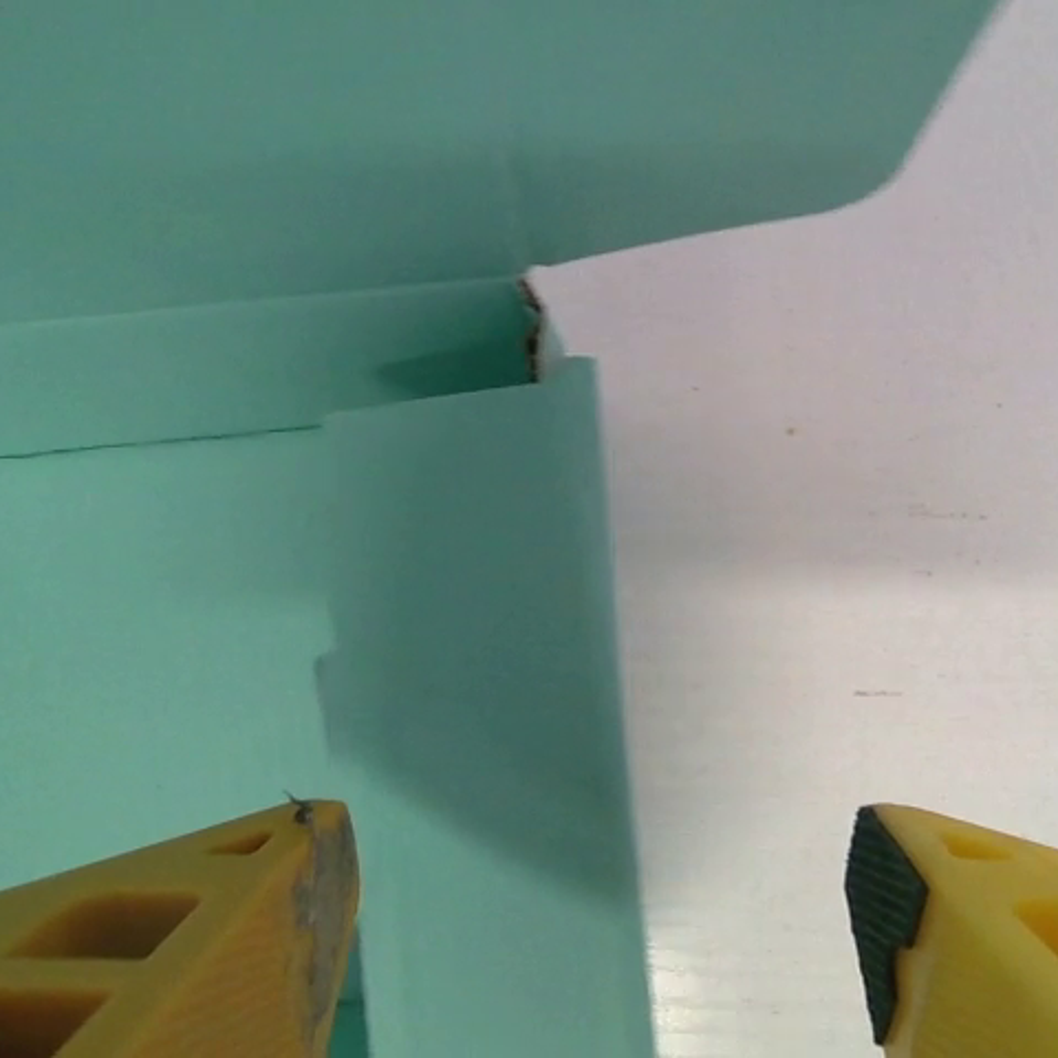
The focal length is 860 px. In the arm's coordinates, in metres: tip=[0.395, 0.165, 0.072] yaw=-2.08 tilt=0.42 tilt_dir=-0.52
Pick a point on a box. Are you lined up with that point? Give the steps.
Box: at (73, 419)
Where the gripper would land: (607, 725)
Error right in the image ≈ -0.082 m
Error up in the image ≈ 0.052 m
Image right, in the arm's axes = (cos(yaw), sin(yaw)) = (cos(-2.08), sin(-2.08)) = (-0.487, -0.873)
Image up, in the arm's axes = (-sin(yaw), cos(yaw)) = (0.873, -0.487)
Move = error right × image right + error up × image up = -0.082 × (-0.487, -0.873) + 0.052 × (0.873, -0.487) = (0.085, 0.046) m
Target = tip + move = (0.395, 0.165) + (0.085, 0.046) = (0.480, 0.211) m
Length of the move = √(0.085² + 0.046²) = 0.097 m
Lined up (within 0.02 m)? 0.097 ≥ 0.02, so no
